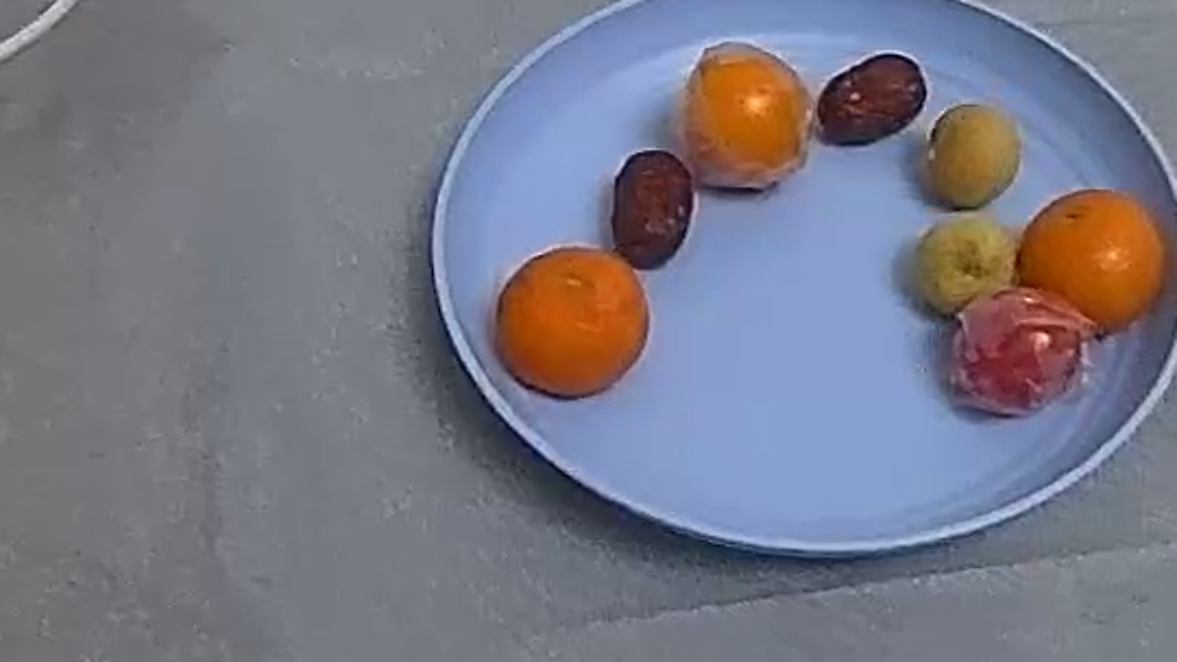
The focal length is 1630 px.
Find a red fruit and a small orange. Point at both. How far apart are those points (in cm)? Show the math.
Red fruit: pixel (1021, 345), depth ≈ 39.4 cm
Small orange: pixel (574, 314), depth ≈ 39.2 cm
Gap in the image plane ≈ 10.9 cm
Depth gap = 39.4 - 39.2 = 0.2 cm
Distance = sqrt(gap in the image plane^2 + depth gap^2) = sqrt(10.9^2 + 0.2^2) = 10.9 cm
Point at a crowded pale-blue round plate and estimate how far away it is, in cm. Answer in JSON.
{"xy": [779, 412], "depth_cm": 40.6}
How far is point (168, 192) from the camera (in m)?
0.40
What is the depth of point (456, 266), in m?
0.41
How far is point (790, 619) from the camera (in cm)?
37.4
